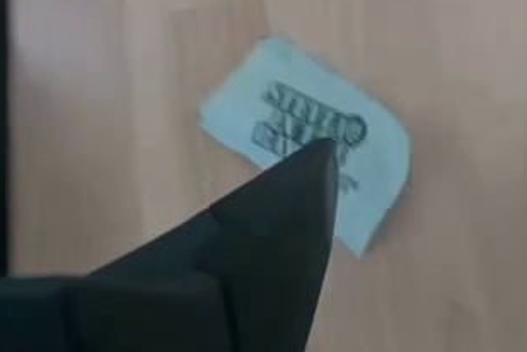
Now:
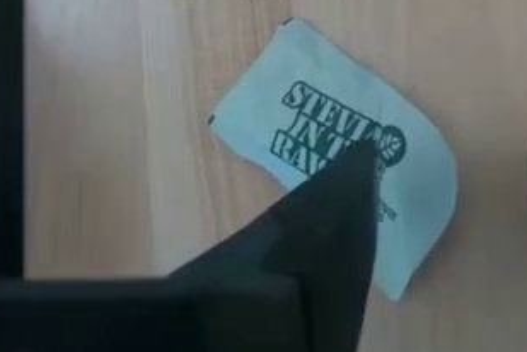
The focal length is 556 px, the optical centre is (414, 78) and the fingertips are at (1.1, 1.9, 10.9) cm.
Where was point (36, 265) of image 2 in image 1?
[24, 252]
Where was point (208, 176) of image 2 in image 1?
[195, 165]
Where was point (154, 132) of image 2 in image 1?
[142, 130]
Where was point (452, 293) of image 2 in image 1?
[409, 244]
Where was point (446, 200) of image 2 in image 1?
[400, 172]
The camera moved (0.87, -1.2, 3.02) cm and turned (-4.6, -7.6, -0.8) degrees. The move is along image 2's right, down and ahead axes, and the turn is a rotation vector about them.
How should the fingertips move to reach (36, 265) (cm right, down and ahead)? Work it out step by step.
Match in image 1: (24, 252)
Lens distortion: small
Without the rotation = (24, 252) rotated by (4.6, 7.6, 0.8) degrees = (130, 188)
Shift in x = 130 - 36 = 94 px
Pixels from centre = 130 - 414 = -284 px
Depth = (focal length × move right - pixels from centre × move ahead) / shift = (556 × 0.87 - (-284) × 3.02) / 94 = (483.72 - (-857.68)) / 94 = 1341.4 / 94 = 14.3 cm
Right of the camera ≈ -9.9 cm
Down from the camera ≈ 4.9 cm
Offset = (right, down, depth) - fingertips = (-9.9, 4.9, 14.3) - (1.1, 1.9, 10.9) = (-11.0, 3.0, 3.4) cm
Between the fingers? no
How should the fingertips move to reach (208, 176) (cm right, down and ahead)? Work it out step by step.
Match in image 1: (195, 165)
Lens distortion: small
Without the rotation = (195, 165) rotated by (4.6, 7.6, 0.8) degrees = (277, 115)
Shift in x = 277 - 208 = 69 px
Pixels from centre = 277 - 414 = -137 px
Depth = (focal length × move right - pixels from centre × move ahead) / shift = (556 × 0.87 - (-137) × 3.02) / 69 = (483.72 - (-413.74)) / 69 = 897.46 / 69 = 13.0 cm
Right of the camera = (x - centre x) × depth / focal length = (208 - 414) × 13.0 / 556 = -4.8 cm
Down from the camera = (y - centre y) × depth / focal length = (176 - 78) × 13.0 / 556 = 2.3 cm
Offset = (right, down, depth) - fingertips = (-4.8, 2.3, 13.0) - (1.1, 1.9, 10.9) = (-5.9, 0.4, 2.1) cm
Between the fingers? no
